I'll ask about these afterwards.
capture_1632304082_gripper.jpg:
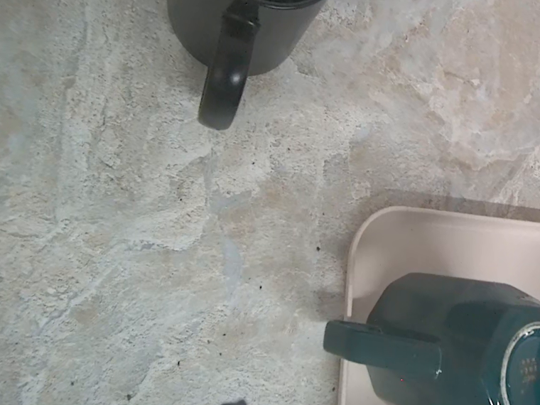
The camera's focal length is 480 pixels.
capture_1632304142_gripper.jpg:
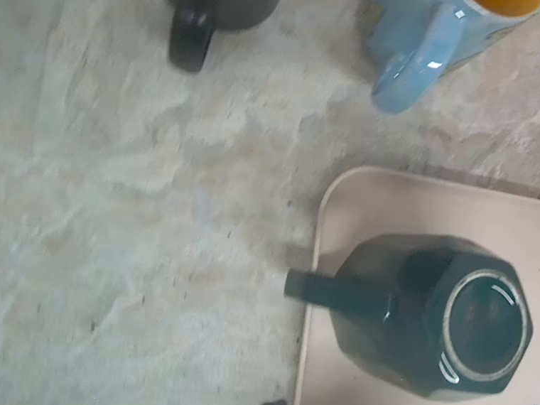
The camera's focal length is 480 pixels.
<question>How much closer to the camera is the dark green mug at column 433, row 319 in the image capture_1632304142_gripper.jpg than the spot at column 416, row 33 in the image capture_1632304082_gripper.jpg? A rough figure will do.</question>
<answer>5 inches.</answer>
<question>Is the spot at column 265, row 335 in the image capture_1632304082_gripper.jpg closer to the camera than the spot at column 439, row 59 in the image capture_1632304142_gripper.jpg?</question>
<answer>No.</answer>
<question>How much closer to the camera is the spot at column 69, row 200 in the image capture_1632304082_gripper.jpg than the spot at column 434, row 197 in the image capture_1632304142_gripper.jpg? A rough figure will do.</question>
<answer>2 inches.</answer>
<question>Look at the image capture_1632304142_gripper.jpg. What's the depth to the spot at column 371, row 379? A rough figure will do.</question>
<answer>About 12 inches.</answer>
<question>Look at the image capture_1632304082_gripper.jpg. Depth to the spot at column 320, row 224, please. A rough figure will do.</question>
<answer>About 12 inches.</answer>
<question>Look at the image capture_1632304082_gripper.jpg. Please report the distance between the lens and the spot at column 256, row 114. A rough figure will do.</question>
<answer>About 12 inches.</answer>
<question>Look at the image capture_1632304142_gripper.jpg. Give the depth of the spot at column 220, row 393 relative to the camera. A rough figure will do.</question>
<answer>About 12 inches.</answer>
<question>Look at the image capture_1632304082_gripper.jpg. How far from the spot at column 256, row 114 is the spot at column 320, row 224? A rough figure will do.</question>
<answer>About 3 inches.</answer>
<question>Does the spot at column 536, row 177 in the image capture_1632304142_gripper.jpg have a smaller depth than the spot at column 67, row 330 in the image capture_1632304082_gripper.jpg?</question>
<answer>No.</answer>
